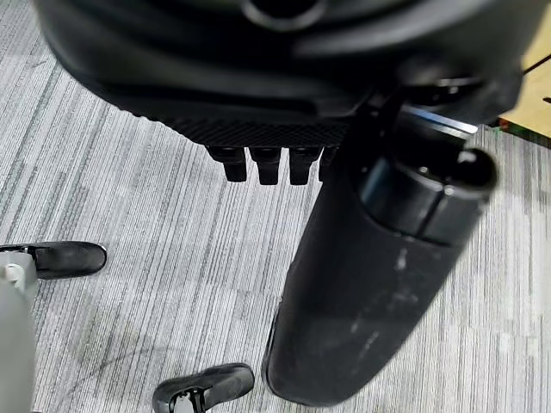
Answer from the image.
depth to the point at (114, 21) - 4 centimeters.
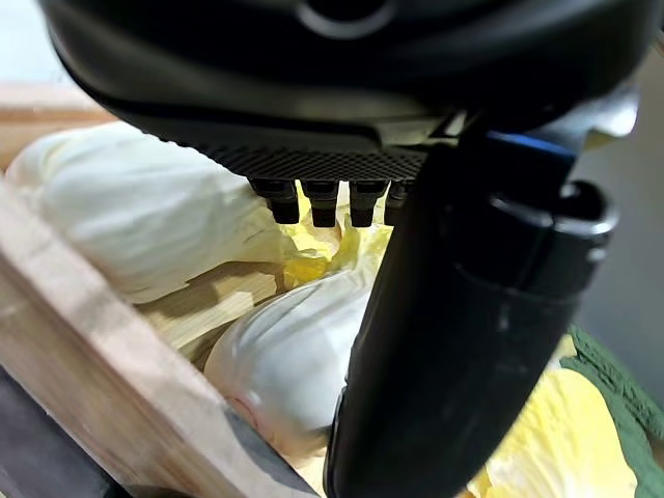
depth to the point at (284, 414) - 11 centimeters.
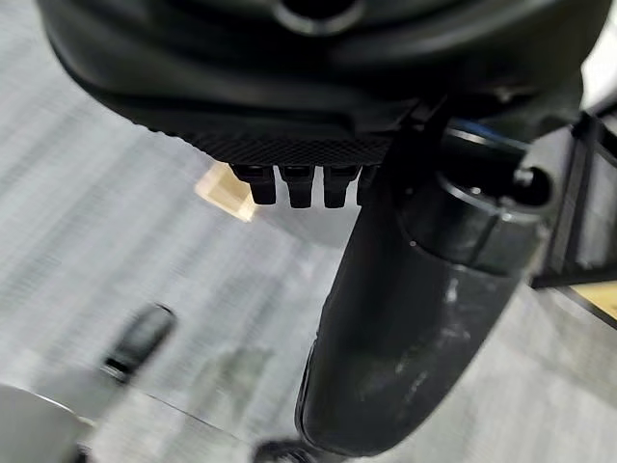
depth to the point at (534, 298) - 78 centimeters.
